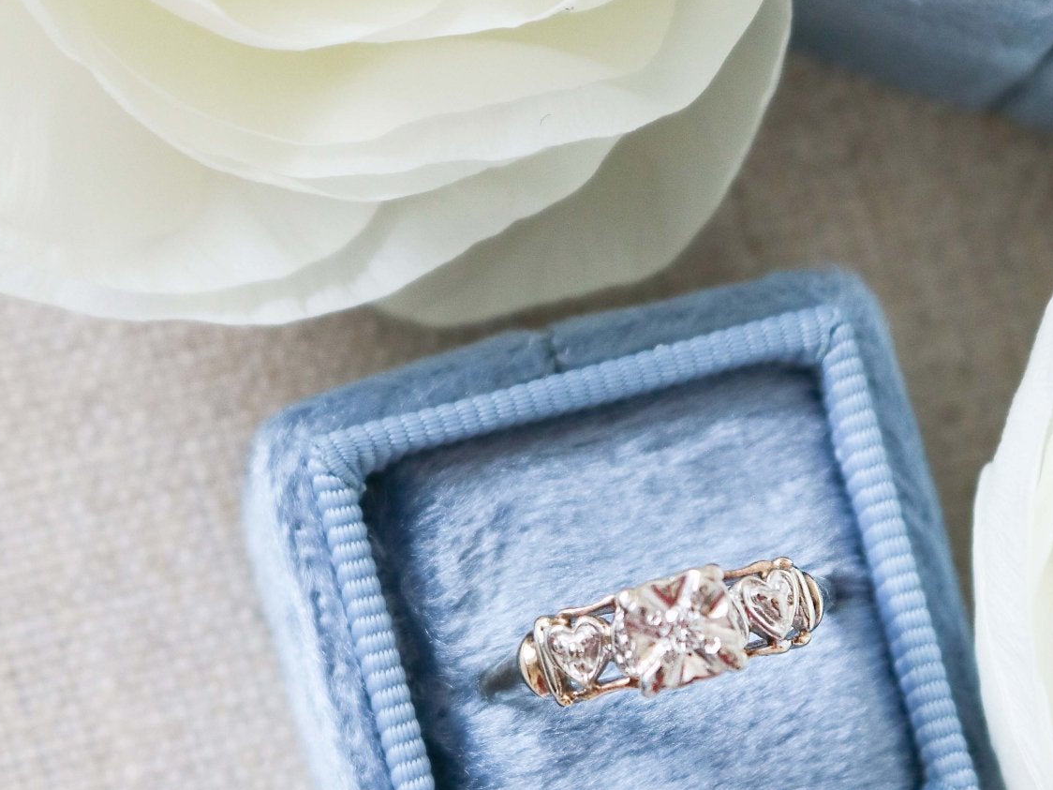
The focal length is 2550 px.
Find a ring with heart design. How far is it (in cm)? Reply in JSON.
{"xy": [672, 632], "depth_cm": 15.7}
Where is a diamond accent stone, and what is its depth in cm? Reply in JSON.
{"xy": [679, 630], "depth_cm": 15.7}
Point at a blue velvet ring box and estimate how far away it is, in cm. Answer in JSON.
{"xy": [582, 521], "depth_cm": 16.5}
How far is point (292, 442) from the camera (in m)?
0.163
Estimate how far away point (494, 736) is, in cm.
16.2
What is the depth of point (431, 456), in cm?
16.5
